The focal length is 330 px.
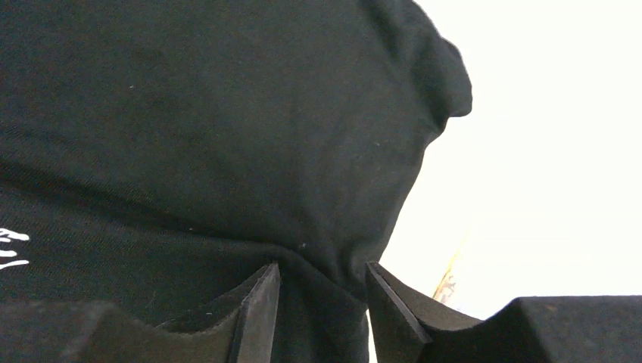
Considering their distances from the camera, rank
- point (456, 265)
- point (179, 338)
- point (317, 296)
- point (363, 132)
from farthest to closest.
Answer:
1. point (456, 265)
2. point (363, 132)
3. point (317, 296)
4. point (179, 338)

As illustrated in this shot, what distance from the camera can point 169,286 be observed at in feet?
0.42

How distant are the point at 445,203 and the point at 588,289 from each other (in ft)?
0.66

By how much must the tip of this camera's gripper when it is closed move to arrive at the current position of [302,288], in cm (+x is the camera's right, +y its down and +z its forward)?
(-0.9, 1.3, 1.0)

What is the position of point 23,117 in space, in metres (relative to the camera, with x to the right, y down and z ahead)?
(-0.096, -0.022, 0.103)

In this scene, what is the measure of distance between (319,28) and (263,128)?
61mm

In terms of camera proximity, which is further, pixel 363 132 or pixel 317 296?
pixel 363 132

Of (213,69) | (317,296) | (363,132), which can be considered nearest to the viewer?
(213,69)

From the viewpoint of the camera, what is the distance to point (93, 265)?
0.11 m

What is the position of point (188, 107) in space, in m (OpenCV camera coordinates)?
(-0.055, -0.031, 0.129)

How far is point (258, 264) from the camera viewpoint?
0.15m

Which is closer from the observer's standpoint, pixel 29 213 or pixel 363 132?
pixel 29 213

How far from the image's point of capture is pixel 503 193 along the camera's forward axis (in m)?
0.26

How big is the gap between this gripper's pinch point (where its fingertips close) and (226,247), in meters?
0.04

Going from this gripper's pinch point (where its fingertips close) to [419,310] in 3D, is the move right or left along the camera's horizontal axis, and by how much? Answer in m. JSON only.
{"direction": "right", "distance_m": 0.025}

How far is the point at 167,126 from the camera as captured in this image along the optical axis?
0.13 meters

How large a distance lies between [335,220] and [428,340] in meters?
0.11

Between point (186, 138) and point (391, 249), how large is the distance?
0.420ft

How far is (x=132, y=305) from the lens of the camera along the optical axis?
0.12 meters

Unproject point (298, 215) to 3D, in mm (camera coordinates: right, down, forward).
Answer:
(-13, 14, 156)

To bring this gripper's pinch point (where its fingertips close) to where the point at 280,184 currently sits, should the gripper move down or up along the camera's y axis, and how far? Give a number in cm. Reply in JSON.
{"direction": "up", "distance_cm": 3.7}

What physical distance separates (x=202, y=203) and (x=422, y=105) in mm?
143

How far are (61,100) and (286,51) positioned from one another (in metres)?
0.09

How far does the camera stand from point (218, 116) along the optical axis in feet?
0.44

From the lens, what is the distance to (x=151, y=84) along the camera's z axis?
0.12m

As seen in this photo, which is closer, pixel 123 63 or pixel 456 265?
pixel 123 63

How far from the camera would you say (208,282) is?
13.6 centimetres
